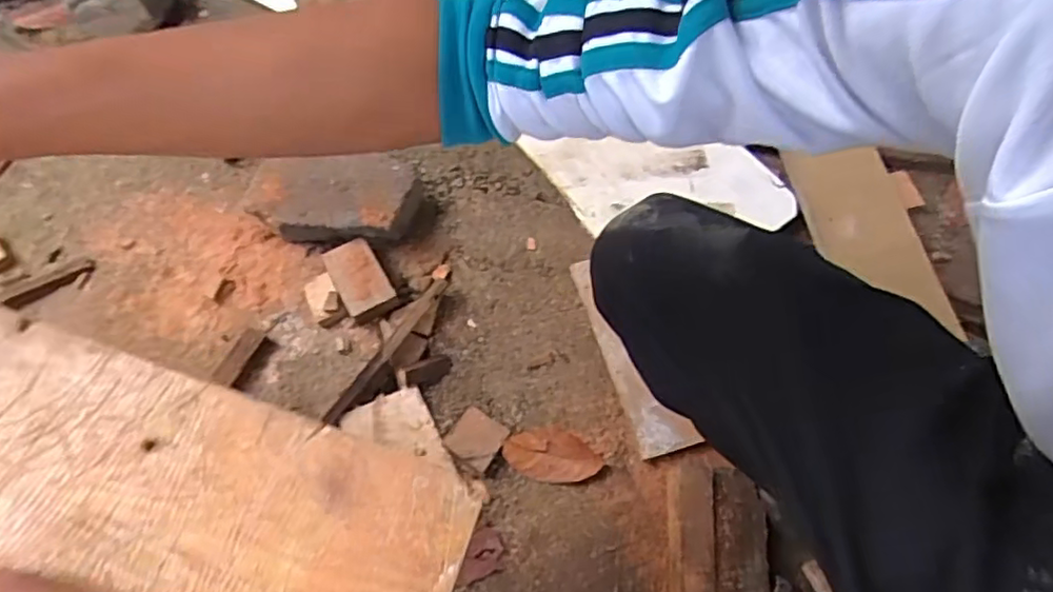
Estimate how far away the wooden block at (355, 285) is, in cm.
85.6
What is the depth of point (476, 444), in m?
0.795
